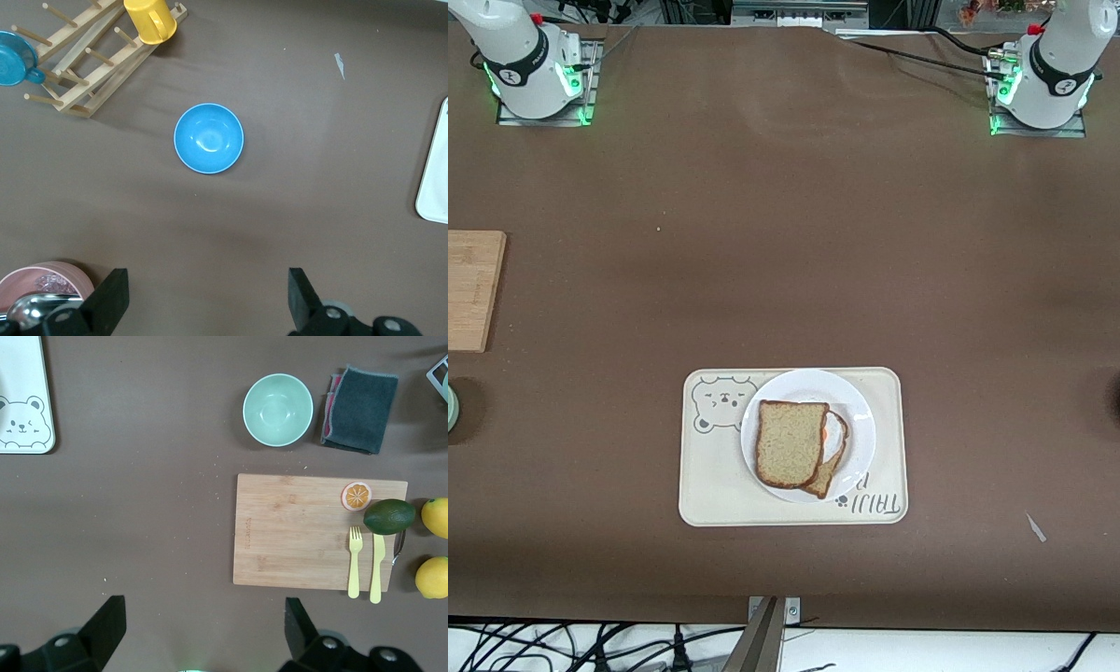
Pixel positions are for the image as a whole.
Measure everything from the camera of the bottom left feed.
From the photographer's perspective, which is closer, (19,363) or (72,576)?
(19,363)

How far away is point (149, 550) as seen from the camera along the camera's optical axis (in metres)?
0.590

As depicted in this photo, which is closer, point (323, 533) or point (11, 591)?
point (323, 533)

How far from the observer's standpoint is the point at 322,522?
1.770ft

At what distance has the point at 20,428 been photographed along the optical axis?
1.774ft

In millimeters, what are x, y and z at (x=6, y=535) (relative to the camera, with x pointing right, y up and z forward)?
(-491, -69, 601)

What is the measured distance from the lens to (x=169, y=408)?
521mm

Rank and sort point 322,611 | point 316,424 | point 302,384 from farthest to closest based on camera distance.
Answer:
point 322,611, point 316,424, point 302,384

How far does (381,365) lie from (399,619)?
52.6 centimetres

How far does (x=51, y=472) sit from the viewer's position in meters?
0.563

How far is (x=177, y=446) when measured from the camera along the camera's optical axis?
1.760 ft

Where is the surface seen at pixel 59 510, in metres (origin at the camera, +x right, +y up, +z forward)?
(-0.360, -0.010, 0.581)

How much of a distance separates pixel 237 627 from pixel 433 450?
546 mm

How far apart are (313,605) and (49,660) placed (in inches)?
23.12

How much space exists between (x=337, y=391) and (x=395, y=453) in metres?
0.169

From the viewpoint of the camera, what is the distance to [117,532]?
0.585 meters

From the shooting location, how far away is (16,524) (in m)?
0.593
